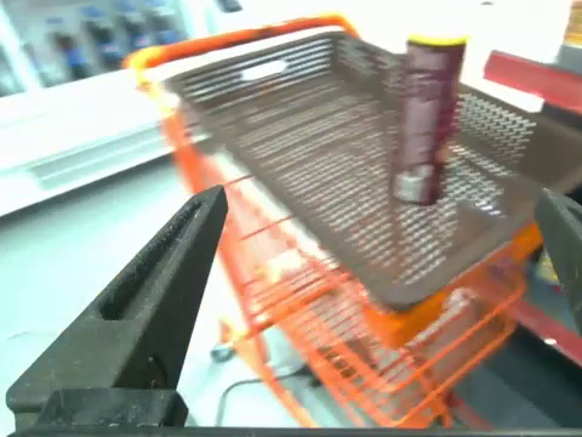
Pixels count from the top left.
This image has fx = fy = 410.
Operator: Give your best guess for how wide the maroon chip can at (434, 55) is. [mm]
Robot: 52 millimetres.
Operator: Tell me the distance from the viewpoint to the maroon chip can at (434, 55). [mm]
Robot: 368 millimetres.
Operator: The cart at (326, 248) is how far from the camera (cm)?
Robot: 37.6 centimetres.
